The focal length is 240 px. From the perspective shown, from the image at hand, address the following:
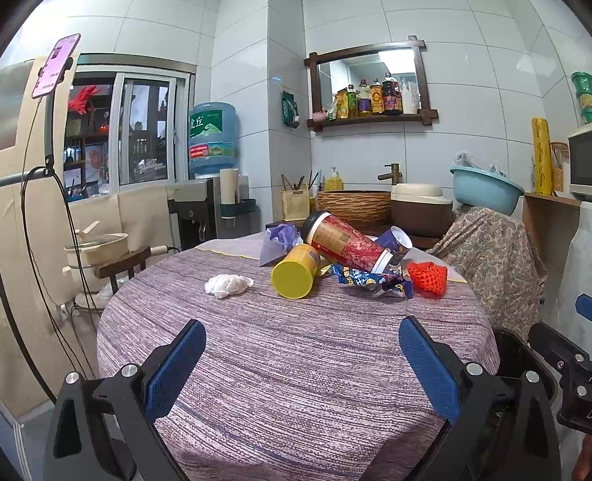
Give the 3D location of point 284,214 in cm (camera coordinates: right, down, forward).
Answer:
(-5.8, -13.3, 124.1)

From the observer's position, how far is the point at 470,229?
659mm

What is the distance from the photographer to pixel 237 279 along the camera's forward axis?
1.362 feet

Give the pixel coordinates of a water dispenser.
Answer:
(211, 176)

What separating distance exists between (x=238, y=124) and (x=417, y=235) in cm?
108.0

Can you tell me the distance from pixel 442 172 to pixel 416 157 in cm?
15.8

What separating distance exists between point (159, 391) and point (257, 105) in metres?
1.320

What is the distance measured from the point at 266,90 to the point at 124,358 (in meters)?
1.258

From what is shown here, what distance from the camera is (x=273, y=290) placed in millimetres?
433

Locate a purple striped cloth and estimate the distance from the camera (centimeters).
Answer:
(301, 360), 24.9 centimeters

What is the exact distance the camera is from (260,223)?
1272 millimetres

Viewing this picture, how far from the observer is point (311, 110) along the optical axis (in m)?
1.362

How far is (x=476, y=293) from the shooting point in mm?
665

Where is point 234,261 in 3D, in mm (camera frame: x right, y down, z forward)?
(-158, 52, 596)

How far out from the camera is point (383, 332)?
0.283 metres

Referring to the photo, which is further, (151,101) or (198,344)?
(151,101)

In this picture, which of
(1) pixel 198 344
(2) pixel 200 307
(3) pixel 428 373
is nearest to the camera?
(3) pixel 428 373

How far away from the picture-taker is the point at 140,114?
102.4cm

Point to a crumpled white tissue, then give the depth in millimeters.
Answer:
[228, 284], 404 millimeters

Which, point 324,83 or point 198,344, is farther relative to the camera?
point 324,83

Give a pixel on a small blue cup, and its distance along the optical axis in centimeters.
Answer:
[397, 243], 45.6 centimeters

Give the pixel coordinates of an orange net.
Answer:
(428, 277)

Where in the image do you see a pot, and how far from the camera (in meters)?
[105, 251], 0.638 meters
